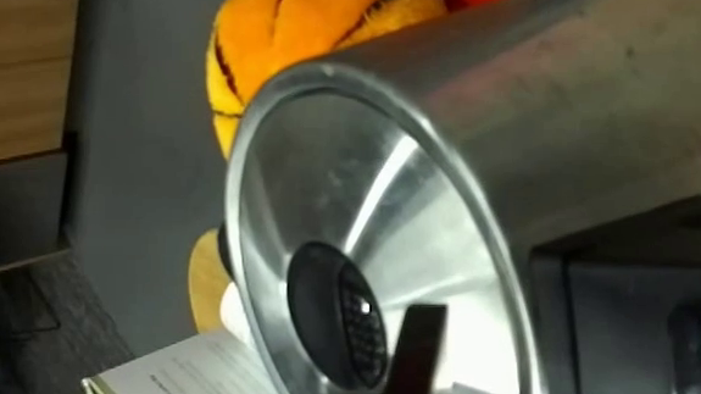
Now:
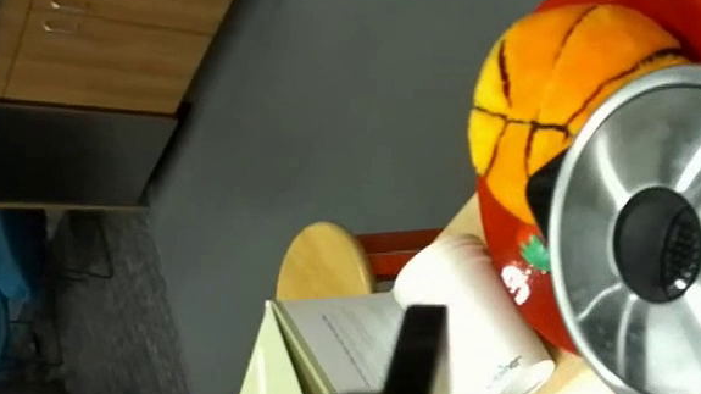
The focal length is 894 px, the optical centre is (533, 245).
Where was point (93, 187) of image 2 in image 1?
[7, 244]
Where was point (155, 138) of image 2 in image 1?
[51, 177]
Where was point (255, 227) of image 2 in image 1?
[178, 238]
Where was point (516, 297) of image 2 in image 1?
hidden
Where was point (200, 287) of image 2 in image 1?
[146, 312]
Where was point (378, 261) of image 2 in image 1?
hidden
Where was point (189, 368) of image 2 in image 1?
out of view
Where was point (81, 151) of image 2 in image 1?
out of view
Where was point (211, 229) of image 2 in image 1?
[137, 252]
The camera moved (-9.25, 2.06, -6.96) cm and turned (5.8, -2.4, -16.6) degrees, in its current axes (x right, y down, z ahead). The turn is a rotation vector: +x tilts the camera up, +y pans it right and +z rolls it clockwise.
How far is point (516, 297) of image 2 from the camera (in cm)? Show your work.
Same point in image 1: hidden, so can't triangulate
Depth: about 64.6 cm
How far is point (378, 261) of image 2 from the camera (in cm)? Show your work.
Same point in image 1: hidden, so can't triangulate
Depth: about 152.7 cm
